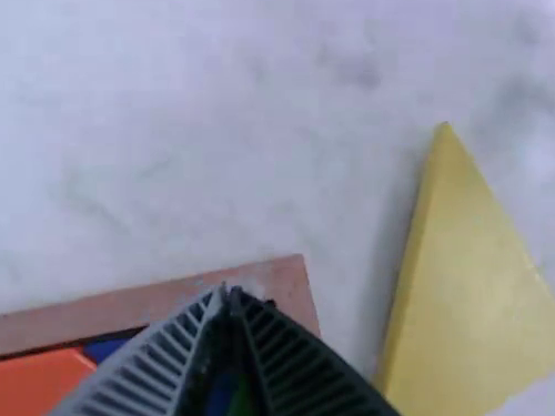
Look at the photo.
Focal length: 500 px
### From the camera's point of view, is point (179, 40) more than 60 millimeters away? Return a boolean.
true

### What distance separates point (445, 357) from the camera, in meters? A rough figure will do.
0.14

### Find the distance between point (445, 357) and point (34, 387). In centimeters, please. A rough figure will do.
11

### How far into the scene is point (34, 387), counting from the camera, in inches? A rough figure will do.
5

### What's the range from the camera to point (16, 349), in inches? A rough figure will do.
5

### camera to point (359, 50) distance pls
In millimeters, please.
145

